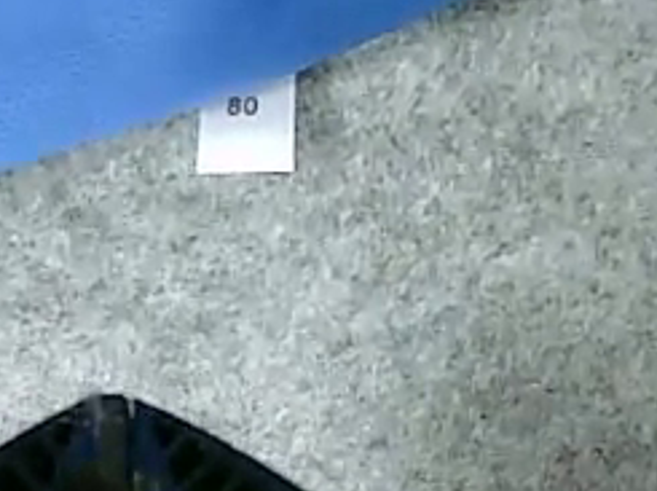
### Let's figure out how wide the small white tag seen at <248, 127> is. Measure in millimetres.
14

